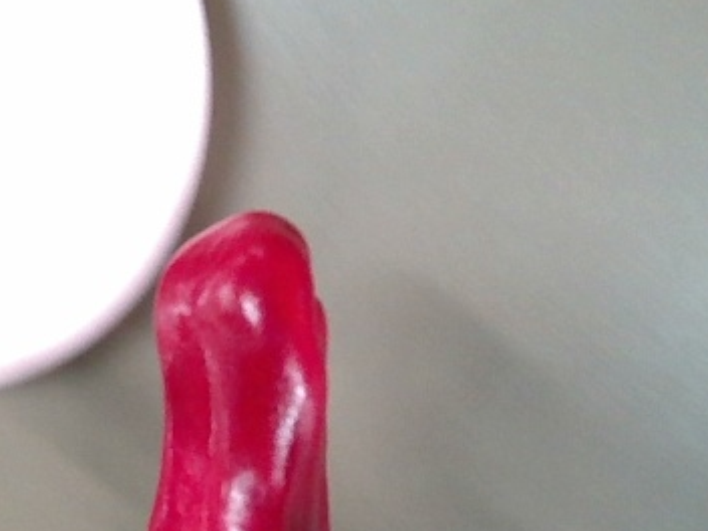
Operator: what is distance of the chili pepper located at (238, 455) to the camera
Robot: Roughly 10.9cm
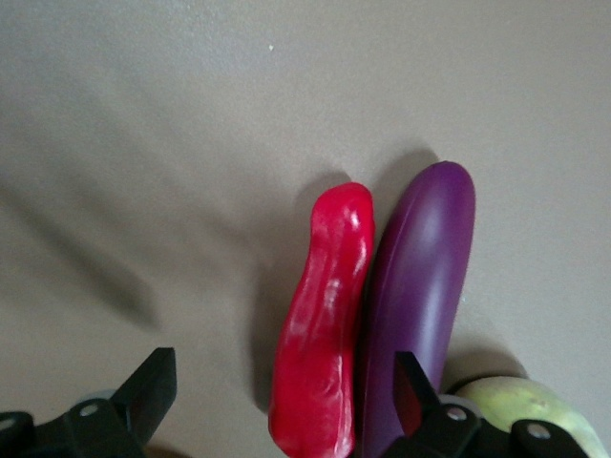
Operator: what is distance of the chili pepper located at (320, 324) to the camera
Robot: Roughly 15.4cm
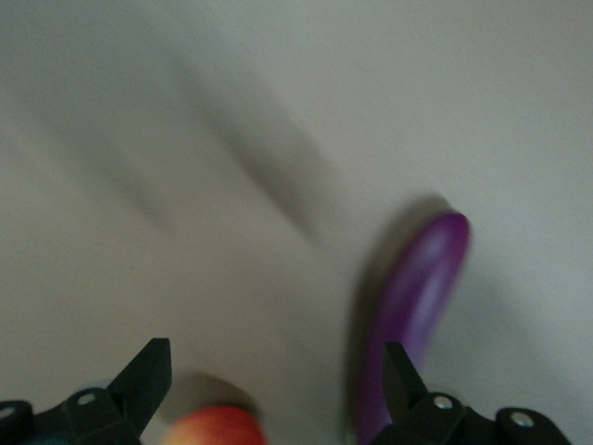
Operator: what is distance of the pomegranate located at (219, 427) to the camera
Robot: Roughly 24.7cm
